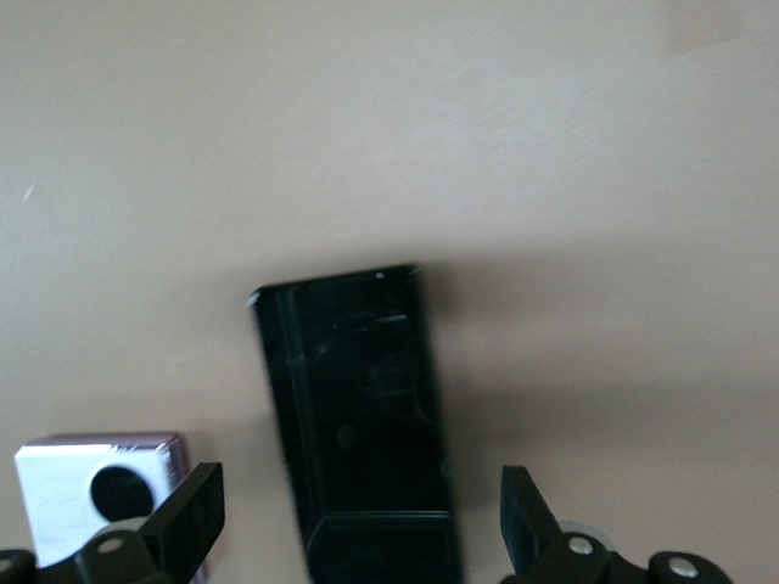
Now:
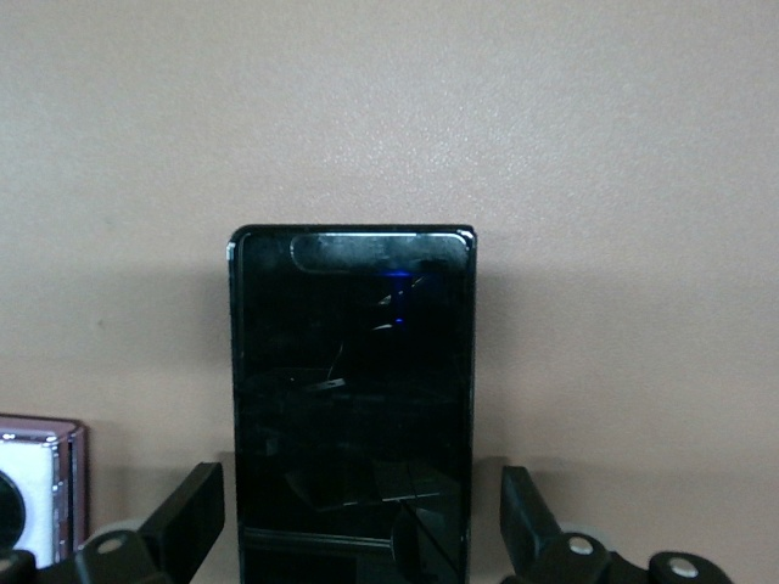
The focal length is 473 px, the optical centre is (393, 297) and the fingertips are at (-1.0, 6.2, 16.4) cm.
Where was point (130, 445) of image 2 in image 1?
[212, 445]
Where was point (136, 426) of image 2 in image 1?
[214, 431]
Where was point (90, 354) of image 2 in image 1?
[175, 386]
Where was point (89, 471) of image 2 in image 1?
[187, 464]
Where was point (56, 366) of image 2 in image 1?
[155, 397]
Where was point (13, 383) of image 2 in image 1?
[131, 412]
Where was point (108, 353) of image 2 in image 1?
[187, 384]
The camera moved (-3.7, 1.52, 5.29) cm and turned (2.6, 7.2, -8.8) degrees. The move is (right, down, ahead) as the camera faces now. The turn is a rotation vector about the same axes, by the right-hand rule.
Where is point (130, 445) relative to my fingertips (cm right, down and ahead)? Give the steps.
Same point in image 1: (212, 445)
Lens distortion: small
Without the rotation = (212, 445) rotated by (-2.6, -7.2, 8.8) degrees = (112, 442)
Shift in x = 112 - 130 = -18 px
Pixels from centre = 112 - 393 = -281 px
Depth = (focal length · move right - pixels from centre · move ahead) / shift = (473 · (-3.7) - (-281) · 5.29) / (-18) = (-1750.1 - (-1486.49)) / (-18) = -263.61 / (-18) = 14.6 cm
Right of the camera = (x - centre x) · depth / focal length = (130 - 393) · 14.6 / 473 = -8.1 cm
Down from the camera = (y - centre y) · depth / focal length = (445 - 297) · 14.6 / 473 = 4.6 cm
Offset = (right, down, depth) - fingertips = (-8.1, 4.6, 14.6) - (-1.0, 6.2, 16.4) = (-7.1, -1.6, -1.8) cm
Would the fingertips close on that exact spot? no
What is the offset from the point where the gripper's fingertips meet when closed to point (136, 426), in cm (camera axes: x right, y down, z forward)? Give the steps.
Same point in image 1: (214, 431)
Lens distortion: small
Without the rotation = (214, 431) rotated by (-2.6, -7.2, 8.8) degrees = (117, 427)
Shift in x = 117 - 136 = -19 px
Pixels from centre = 117 - 393 = -276 px
Depth = (focal length · move right - pixels from centre · move ahead) / shift = (473 · (-3.7) - (-276) · 5.29) / (-19) = (-1750.1 - (-1460.04)) / (-19) = -290.06 / (-19) = 15.3 cm
Right of the camera = (x - centre x) · depth / focal length = (136 - 393) · 15.3 / 473 = -8.3 cm
Down from the camera = (y - centre y) · depth / focal length = (426 - 297) · 15.3 / 473 = 4.2 cm
Offset = (right, down, depth) - fingertips = (-8.3, 4.2, 15.3) - (-1.0, 6.2, 16.4) = (-7.3, -2.0, -1.1) cm
Would the fingertips close on that exact spot? no
